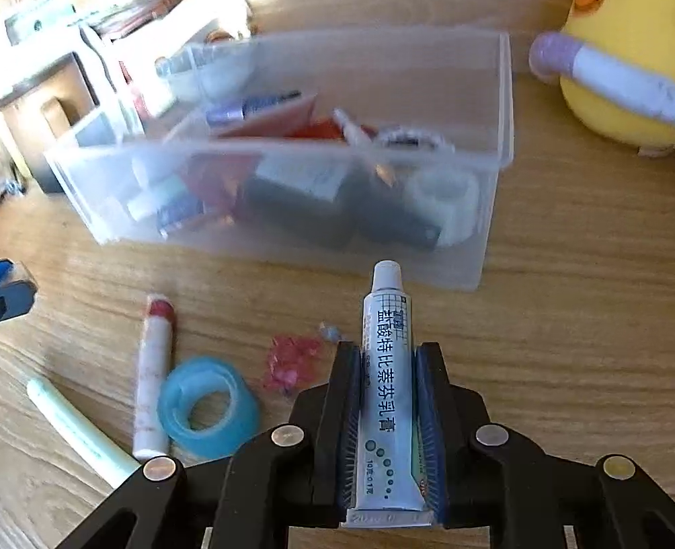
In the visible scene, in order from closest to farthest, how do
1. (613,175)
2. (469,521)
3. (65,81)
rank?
1. (469,521)
2. (613,175)
3. (65,81)

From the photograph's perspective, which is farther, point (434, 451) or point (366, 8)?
point (366, 8)

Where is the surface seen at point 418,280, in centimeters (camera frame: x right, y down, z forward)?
(3.8, 0.3, 19.2)

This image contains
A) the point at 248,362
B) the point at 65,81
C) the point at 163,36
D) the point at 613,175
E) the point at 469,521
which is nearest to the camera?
the point at 469,521

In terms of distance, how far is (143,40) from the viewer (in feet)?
1.077

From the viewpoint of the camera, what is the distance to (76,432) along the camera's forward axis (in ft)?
0.489

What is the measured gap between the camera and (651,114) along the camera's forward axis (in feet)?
0.532

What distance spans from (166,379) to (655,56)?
29.8 cm

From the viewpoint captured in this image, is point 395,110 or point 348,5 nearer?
point 395,110

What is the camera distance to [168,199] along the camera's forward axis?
205 mm

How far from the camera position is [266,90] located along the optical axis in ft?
1.013

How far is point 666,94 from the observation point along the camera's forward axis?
0.492 feet

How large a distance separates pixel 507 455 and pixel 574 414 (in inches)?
3.57

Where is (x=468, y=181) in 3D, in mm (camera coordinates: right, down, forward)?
(45, -32, 138)

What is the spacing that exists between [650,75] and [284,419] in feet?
0.811

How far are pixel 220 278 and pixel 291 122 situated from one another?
12.9 cm

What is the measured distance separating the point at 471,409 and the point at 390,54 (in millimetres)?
248

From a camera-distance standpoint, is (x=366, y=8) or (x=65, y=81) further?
(x=366, y=8)

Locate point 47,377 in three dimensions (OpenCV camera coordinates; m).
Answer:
(-0.168, 0.060, 0.191)

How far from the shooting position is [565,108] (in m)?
0.281

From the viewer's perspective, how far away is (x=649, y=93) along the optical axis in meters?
0.156

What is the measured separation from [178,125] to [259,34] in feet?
0.495

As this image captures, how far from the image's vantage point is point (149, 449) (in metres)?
0.144
